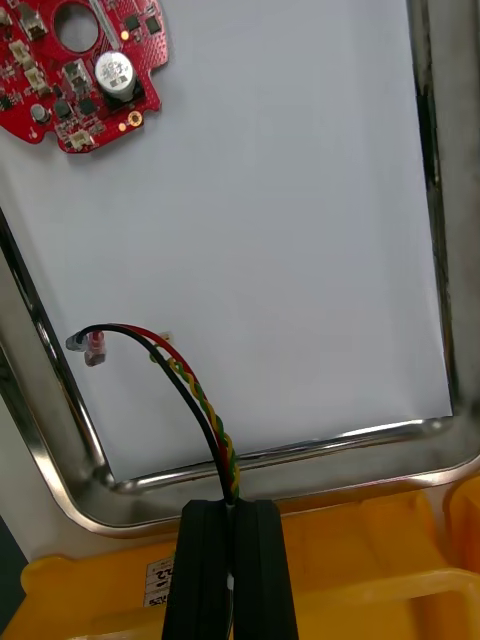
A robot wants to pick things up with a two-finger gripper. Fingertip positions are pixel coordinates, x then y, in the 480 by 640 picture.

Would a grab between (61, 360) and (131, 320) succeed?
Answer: No

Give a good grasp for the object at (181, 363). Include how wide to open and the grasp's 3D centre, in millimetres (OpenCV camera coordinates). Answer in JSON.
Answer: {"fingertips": [[131, 399], [269, 364]], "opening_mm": 56, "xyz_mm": [-13, 24, 154]}

